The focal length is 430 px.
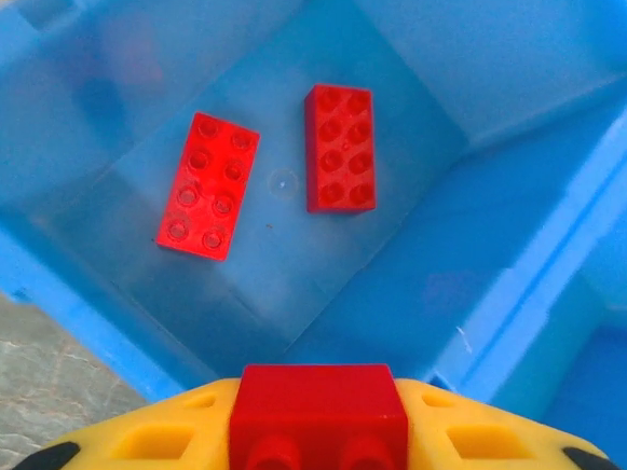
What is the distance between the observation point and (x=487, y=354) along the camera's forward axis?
12.7 centimetres

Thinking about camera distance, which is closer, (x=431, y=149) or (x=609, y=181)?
(x=609, y=181)

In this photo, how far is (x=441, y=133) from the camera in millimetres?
259

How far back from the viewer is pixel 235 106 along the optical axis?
0.221m

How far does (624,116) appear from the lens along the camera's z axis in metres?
0.155

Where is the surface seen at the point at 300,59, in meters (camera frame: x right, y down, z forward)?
(-0.007, -0.096, 0.235)

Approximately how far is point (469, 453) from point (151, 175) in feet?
0.601

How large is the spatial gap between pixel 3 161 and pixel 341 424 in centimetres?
12.6

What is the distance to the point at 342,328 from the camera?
188 mm

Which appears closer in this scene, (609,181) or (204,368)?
(609,181)

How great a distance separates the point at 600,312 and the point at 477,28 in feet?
0.682

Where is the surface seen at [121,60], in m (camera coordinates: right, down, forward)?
(-0.062, -0.056, 0.136)

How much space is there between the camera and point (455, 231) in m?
0.183

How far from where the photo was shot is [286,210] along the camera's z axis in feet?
0.738

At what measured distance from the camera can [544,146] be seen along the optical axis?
18.3 centimetres

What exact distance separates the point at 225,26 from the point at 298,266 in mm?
118

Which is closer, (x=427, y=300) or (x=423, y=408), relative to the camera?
(x=423, y=408)

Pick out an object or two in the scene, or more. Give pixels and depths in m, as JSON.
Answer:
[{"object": "red brick", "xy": [317, 420], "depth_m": 0.069}]
